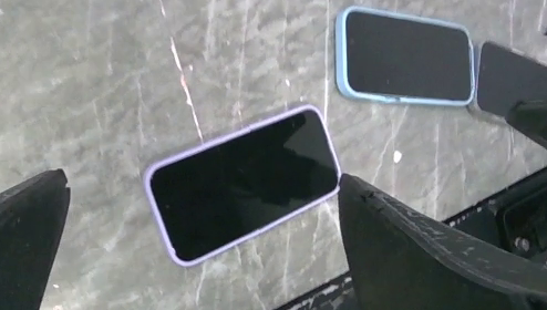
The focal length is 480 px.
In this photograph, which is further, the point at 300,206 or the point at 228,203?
the point at 300,206

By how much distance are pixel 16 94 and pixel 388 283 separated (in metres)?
0.26

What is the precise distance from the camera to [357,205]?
13.3cm

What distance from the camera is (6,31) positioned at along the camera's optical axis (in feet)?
0.92

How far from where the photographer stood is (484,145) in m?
0.49

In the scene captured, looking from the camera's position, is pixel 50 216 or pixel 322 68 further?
pixel 322 68

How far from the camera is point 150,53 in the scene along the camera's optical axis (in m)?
0.33

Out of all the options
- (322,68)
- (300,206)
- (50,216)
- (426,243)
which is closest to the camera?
(426,243)

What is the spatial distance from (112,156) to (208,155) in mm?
68

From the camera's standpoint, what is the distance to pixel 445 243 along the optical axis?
0.10 meters

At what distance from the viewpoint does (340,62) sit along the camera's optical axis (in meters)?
0.40

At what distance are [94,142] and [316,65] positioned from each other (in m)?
0.19

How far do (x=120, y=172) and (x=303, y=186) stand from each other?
0.14m

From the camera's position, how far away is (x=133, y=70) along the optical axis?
1.056 ft

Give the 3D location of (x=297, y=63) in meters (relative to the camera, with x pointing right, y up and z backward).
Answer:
(0.018, 0.074, -0.388)

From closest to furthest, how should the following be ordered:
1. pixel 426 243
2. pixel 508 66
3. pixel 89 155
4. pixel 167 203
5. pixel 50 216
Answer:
pixel 426 243, pixel 50 216, pixel 89 155, pixel 167 203, pixel 508 66

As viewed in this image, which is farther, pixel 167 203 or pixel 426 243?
pixel 167 203

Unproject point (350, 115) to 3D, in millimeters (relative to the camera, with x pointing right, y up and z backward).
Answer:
(64, 34, -413)

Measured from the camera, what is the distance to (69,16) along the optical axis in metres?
0.30

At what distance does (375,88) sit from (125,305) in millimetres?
259

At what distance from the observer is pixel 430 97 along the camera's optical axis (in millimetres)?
441

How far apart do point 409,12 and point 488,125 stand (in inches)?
5.62

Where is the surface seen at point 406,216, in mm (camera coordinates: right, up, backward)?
(29, -13, -110)
